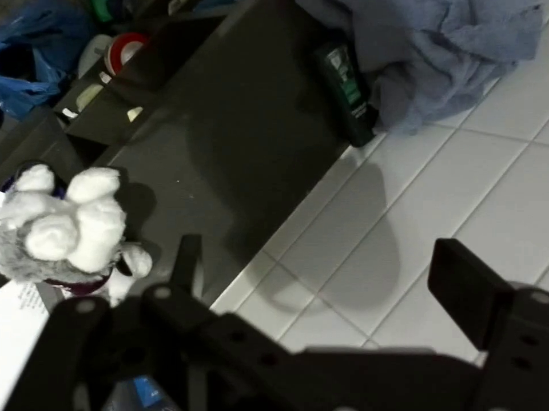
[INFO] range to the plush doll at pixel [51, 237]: 286 mm
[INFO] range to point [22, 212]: 306 mm
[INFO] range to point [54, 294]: 379 mm
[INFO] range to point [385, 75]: 454 mm
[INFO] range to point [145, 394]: 362 mm
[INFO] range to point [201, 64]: 405 mm
